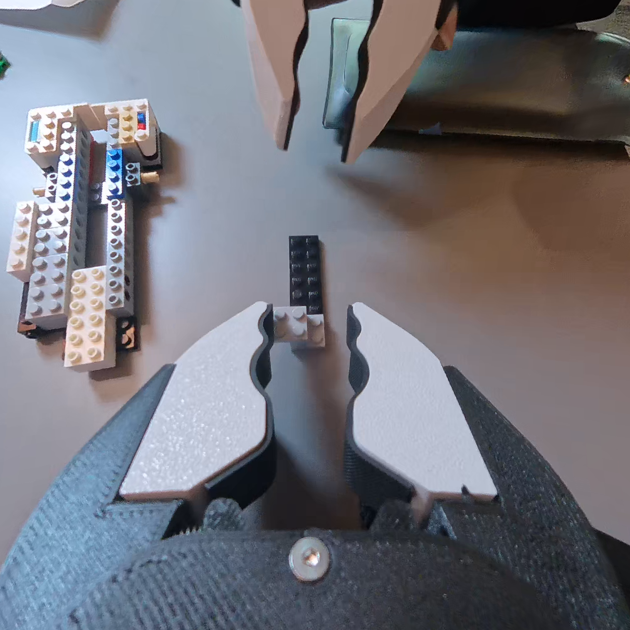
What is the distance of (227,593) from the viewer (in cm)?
4.4

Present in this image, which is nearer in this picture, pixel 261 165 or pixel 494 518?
pixel 494 518

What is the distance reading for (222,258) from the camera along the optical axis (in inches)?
7.06

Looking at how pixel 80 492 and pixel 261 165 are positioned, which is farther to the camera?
pixel 261 165

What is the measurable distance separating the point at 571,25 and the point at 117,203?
359 mm

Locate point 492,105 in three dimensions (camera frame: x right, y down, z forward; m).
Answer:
(0.109, -0.128, 0.215)

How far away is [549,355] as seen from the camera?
161 millimetres

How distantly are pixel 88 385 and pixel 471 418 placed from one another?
15.6 centimetres

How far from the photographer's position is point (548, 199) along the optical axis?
0.20 m

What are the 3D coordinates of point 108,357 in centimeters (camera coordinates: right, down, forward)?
(-9.1, 1.9, 14.5)

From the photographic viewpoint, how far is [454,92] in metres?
0.22

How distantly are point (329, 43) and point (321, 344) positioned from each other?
0.24 m

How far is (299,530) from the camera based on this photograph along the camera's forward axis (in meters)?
0.13

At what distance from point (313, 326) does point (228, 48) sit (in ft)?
0.75

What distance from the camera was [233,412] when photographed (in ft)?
0.26

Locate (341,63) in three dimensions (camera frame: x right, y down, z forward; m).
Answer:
(0.017, -0.165, 0.230)

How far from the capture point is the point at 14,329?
159 mm

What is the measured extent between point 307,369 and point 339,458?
0.134ft

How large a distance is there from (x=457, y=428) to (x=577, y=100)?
0.25 metres

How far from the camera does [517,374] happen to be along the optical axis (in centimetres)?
15.7
